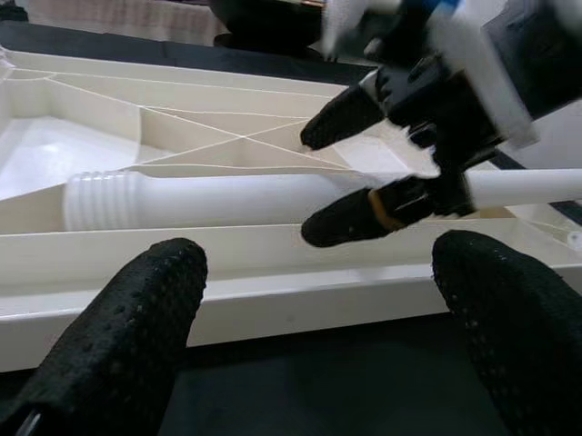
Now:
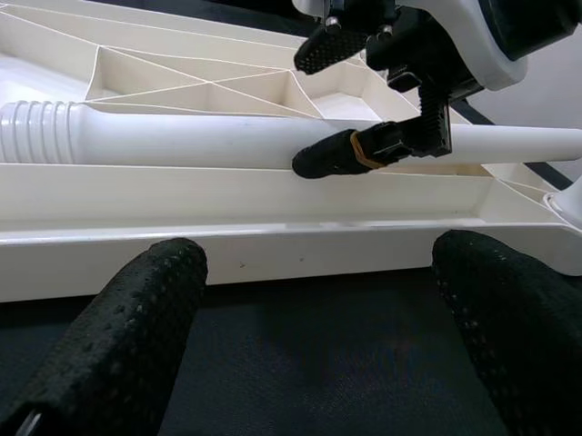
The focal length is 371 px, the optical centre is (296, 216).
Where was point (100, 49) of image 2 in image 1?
[141, 110]
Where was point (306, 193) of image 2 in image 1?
hidden
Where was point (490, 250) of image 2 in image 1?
on the gripper
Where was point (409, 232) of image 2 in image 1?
hidden
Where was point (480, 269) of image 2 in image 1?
on the gripper
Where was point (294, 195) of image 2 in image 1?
hidden
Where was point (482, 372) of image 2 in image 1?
on the gripper
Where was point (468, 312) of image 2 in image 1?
on the gripper
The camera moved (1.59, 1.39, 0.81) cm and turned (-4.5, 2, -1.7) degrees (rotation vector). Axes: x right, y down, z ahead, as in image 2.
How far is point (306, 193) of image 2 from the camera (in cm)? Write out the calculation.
In image 1: hidden, so can't triangulate
Depth ≈ 20.8 cm
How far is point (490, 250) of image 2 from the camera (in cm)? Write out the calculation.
In image 1: it moves with the camera, so can't triangulate
Depth ≈ 8.0 cm
